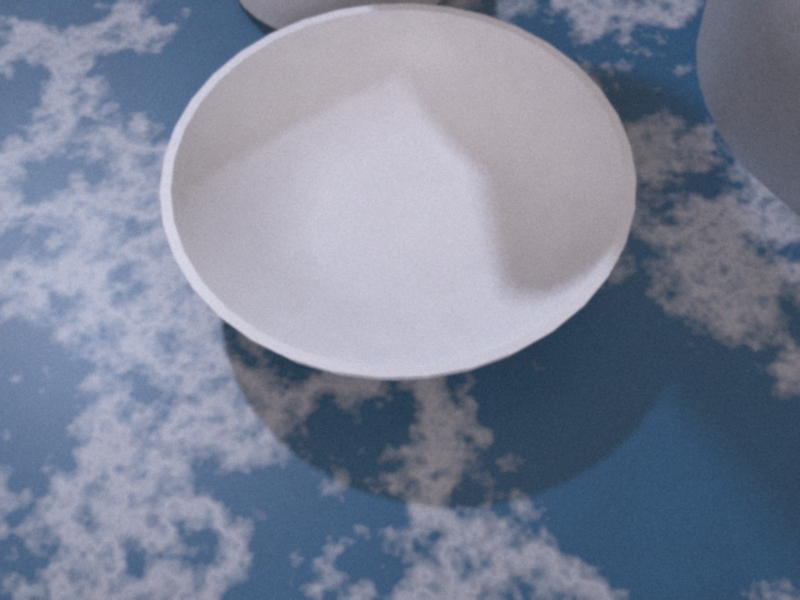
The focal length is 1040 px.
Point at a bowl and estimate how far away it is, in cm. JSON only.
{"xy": [398, 191], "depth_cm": 32.9}
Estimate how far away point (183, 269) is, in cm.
27.9
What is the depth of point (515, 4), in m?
0.379
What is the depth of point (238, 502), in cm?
27.9
